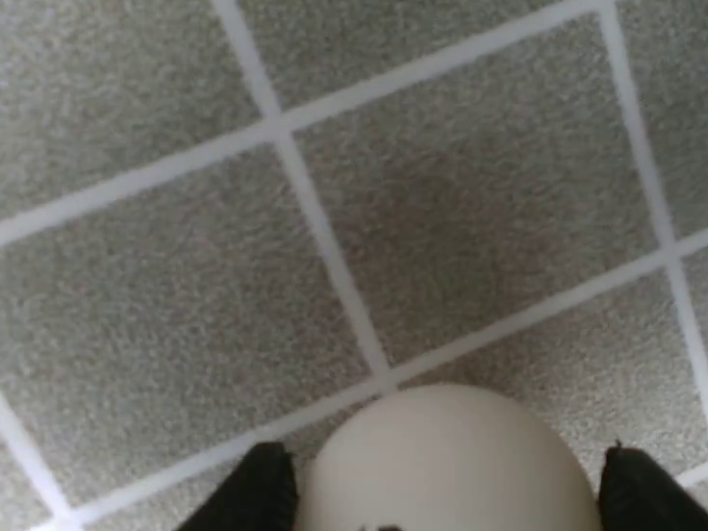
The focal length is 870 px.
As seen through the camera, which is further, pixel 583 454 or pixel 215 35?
pixel 583 454

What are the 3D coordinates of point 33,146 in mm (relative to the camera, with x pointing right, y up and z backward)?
(-39, 14, -111)

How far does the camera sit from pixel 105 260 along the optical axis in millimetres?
116

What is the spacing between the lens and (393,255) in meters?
0.122

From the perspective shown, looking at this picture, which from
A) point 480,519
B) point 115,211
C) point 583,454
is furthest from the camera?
point 583,454

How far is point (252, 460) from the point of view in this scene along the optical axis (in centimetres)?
11.1

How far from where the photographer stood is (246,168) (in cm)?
11.6

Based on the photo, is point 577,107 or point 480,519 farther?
point 577,107

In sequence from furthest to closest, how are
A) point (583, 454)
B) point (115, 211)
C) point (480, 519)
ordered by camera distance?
point (583, 454) > point (115, 211) > point (480, 519)

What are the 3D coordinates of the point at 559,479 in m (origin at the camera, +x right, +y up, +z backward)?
(0.024, -0.025, -0.099)

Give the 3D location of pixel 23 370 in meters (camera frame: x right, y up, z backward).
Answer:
(-0.043, -0.014, -0.117)

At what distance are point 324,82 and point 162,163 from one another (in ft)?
0.076

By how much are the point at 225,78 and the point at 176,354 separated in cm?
3.7

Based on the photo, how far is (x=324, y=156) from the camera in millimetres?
117

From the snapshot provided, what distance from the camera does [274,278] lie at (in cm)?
12.0

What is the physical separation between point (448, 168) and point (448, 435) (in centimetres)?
4.0

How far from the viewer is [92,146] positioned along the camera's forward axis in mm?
112

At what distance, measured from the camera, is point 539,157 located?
12.3 cm

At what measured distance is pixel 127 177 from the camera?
0.373ft

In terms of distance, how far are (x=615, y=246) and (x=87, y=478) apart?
0.270 feet

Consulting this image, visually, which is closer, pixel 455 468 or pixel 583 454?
pixel 455 468

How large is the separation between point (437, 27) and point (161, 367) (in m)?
0.059
